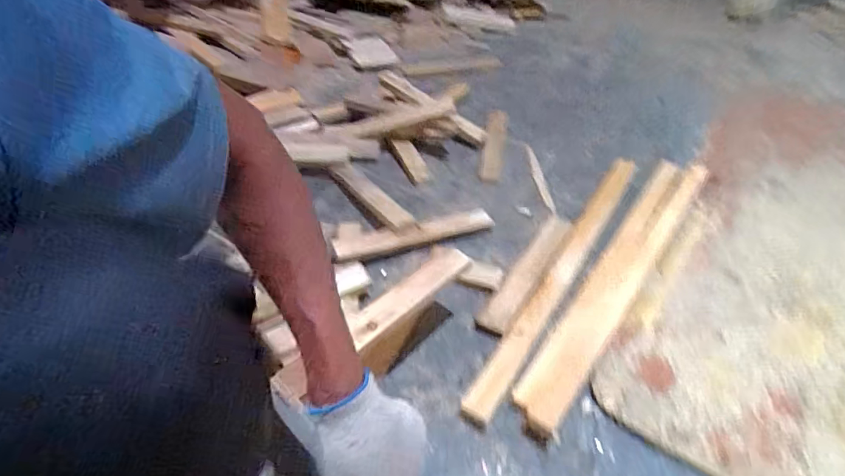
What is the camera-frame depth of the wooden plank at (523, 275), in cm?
73.7
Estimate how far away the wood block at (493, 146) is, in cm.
101.9
